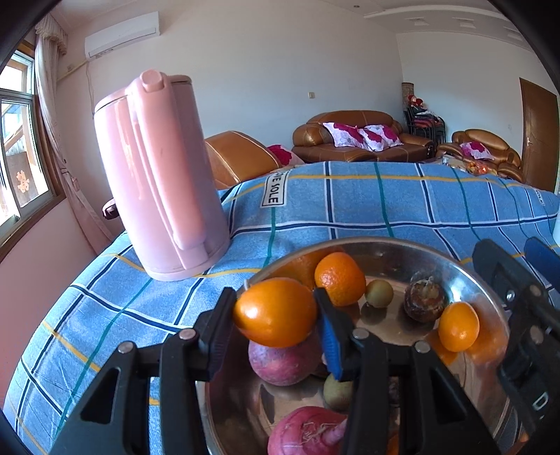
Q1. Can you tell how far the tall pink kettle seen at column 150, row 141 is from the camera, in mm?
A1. Approximately 116 mm.

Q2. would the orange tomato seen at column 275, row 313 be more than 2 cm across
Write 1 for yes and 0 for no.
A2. 1

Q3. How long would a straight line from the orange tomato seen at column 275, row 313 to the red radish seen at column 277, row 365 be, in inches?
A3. It's about 1.4 in.

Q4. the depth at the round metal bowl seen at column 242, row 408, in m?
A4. About 0.106 m from the camera.

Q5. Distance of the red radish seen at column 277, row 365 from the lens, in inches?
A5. That's 3.9 in.

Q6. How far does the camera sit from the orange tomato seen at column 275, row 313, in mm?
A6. 88 mm or so.

